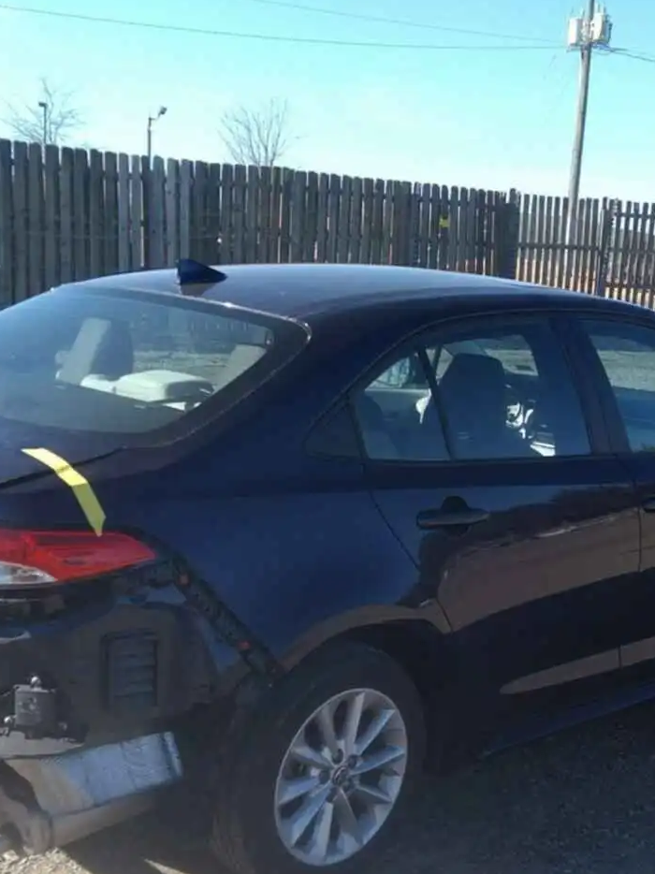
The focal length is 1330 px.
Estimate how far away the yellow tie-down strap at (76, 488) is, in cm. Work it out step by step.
Endpoints: (29, 448), (103, 532)
Physical span ≈ 26.8 cm
Span in the image = √((103 − 29)² + (532 − 448)²) = 112 px
Depth = focal length × physical span ÷ span in the image = 1330 × 26.8 ÷ 112 = 318.2 cm
